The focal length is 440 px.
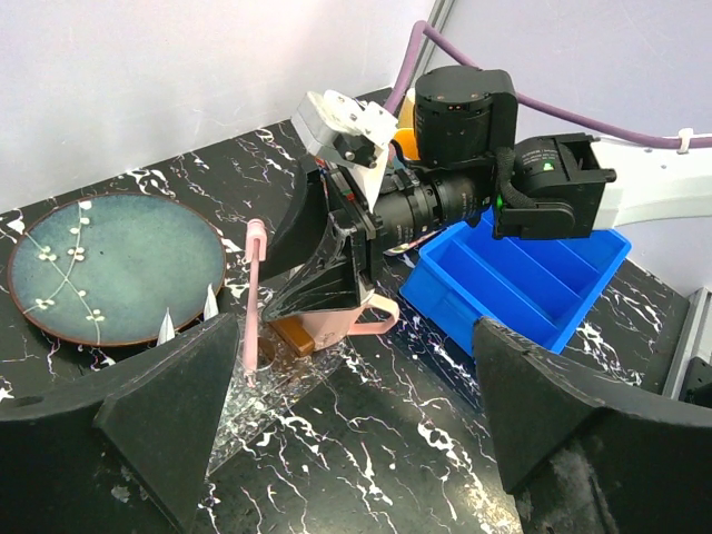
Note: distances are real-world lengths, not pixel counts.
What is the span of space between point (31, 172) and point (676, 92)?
0.950 meters

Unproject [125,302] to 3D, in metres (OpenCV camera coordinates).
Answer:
(-0.249, 0.033, 0.461)

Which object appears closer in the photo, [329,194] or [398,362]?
[329,194]

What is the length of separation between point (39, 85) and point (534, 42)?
0.795 meters

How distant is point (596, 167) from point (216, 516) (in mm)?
422

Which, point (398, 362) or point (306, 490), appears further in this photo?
point (398, 362)

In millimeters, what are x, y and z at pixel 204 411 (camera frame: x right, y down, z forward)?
(-42, 38, 118)

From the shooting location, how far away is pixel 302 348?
406 mm

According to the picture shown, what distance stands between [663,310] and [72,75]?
922 mm

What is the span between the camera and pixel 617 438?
0.215 feet

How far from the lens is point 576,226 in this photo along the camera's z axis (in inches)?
13.27

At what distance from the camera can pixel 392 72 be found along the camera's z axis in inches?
36.69

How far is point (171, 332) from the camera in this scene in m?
0.276

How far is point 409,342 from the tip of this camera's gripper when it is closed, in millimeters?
411

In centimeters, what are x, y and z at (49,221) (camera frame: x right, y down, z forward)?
(-34.2, -5.5, 47.7)

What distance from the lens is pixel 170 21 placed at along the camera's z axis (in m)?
0.494

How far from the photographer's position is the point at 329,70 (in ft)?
2.526

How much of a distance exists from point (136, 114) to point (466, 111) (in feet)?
1.453

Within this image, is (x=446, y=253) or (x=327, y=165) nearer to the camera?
(x=327, y=165)

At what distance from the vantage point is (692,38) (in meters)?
0.674

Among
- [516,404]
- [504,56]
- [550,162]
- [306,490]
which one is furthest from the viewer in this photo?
[504,56]

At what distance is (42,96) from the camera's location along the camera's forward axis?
445 millimetres

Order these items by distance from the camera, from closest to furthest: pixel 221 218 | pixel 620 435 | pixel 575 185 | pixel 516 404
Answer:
pixel 620 435 < pixel 516 404 < pixel 575 185 < pixel 221 218

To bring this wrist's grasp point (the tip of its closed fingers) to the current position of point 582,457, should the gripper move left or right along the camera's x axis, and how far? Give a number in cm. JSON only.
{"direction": "right", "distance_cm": 4.2}

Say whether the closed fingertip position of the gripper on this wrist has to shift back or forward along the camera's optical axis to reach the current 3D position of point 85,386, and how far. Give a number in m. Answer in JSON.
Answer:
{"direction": "back", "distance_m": 0.066}

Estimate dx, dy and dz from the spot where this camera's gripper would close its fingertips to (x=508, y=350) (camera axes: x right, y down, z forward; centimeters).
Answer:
(4.1, 0.2, -3.6)

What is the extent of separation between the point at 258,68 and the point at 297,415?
497 millimetres
